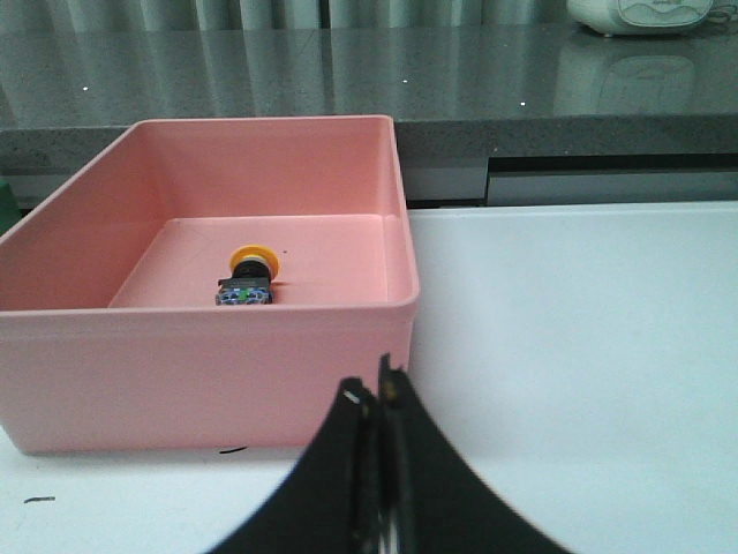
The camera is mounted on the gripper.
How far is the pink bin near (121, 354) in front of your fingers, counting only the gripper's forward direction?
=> Approx. 147 mm.
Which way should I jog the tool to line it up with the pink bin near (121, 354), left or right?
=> It's left for the pink bin near (121, 354).
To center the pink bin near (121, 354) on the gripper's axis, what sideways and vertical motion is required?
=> The gripper should go 123 mm to the left and 69 mm down.
